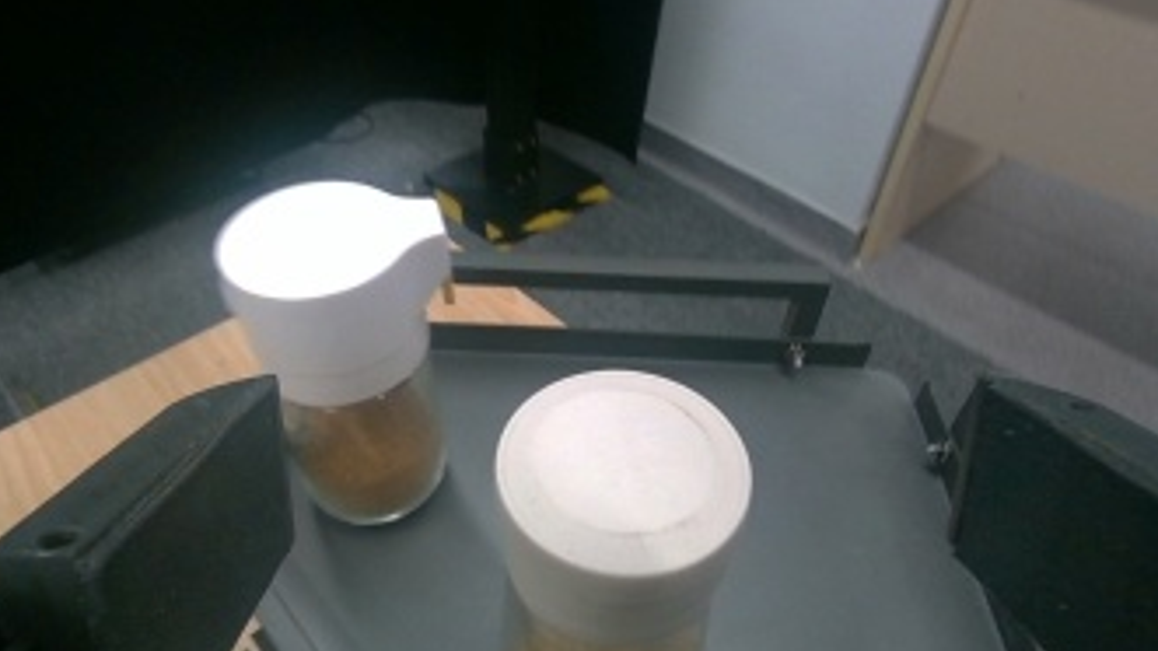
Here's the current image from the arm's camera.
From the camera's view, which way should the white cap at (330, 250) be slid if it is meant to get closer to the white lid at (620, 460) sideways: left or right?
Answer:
right
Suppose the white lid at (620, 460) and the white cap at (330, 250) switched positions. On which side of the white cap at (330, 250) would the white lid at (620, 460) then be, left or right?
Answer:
left
